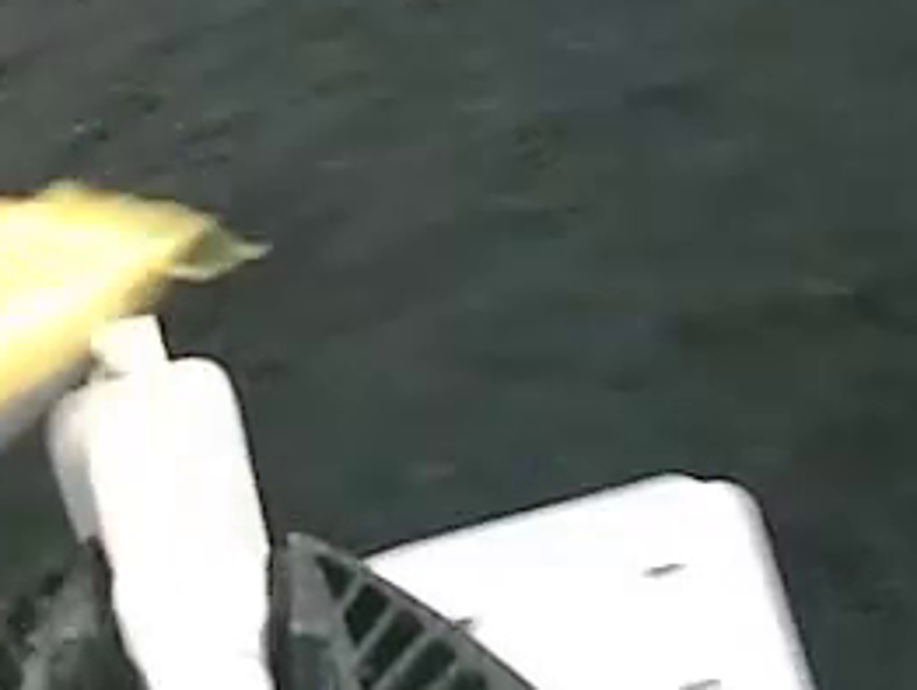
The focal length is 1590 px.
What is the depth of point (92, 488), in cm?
12.6
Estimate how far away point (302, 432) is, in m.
0.184
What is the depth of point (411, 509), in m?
0.180
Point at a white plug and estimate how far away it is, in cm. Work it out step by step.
Position in the image: (152, 443)
Opposite edges: (121, 630), (268, 586)
Size in pixels = sqrt((268 - 121)^2 + (630 - 586)^2) = 153 px
Actual size ≈ 1.2 cm
Depth = focal length * actual size / size in pixels = 1590 * 1.2 / 153 = 12.5 cm
